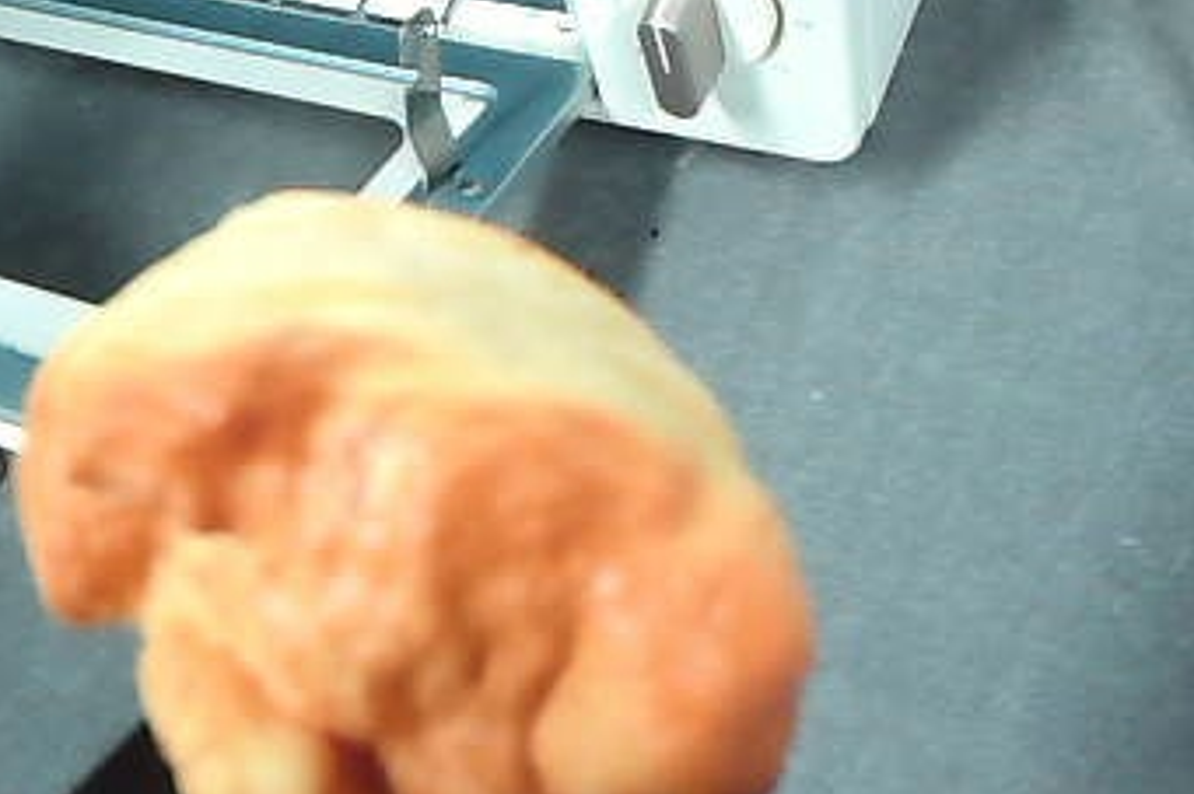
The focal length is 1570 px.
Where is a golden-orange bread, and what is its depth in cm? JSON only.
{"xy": [446, 550], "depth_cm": 7.8}
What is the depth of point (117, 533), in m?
0.08
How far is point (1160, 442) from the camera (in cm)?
34.1
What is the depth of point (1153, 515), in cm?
33.3
